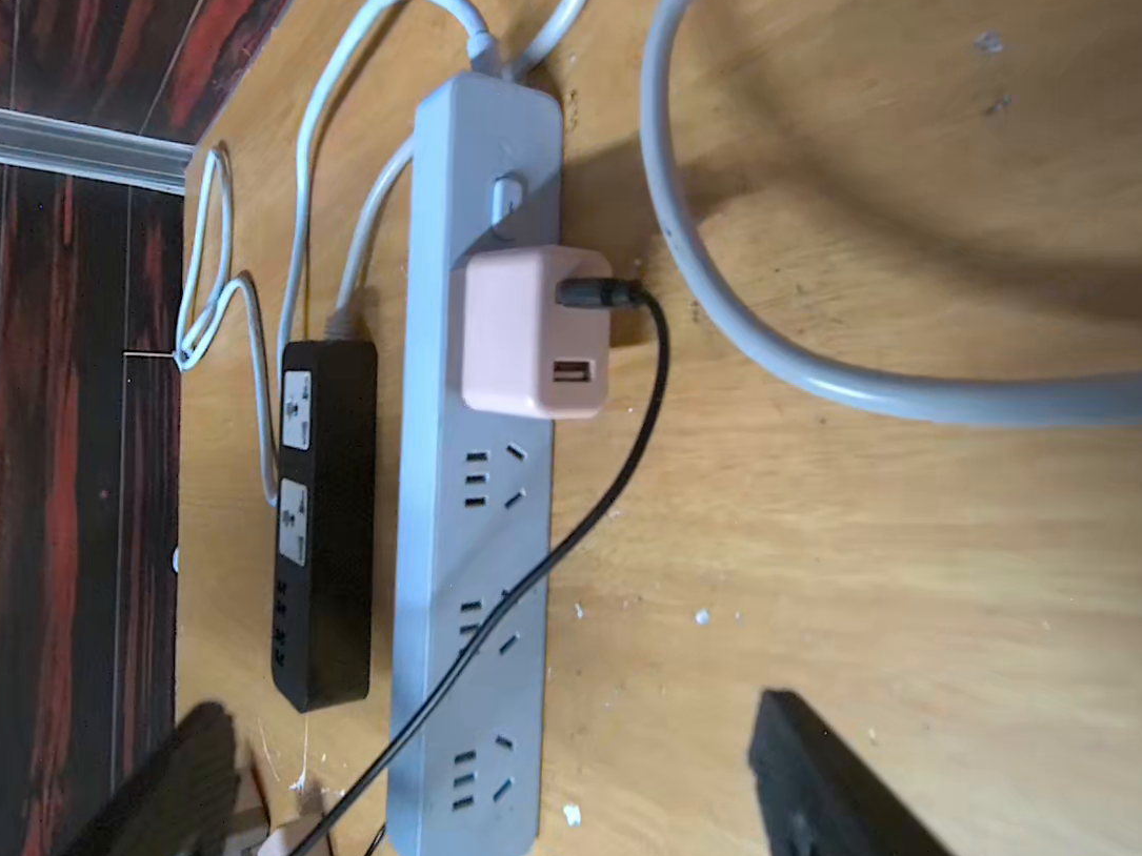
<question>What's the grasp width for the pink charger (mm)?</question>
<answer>39 millimetres.</answer>
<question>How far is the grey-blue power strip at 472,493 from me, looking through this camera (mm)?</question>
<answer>205 millimetres.</answer>
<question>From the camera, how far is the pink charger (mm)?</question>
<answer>173 millimetres.</answer>
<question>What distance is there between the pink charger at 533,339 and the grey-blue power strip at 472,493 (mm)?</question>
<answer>55 millimetres.</answer>
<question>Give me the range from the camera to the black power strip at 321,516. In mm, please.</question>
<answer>318 millimetres.</answer>
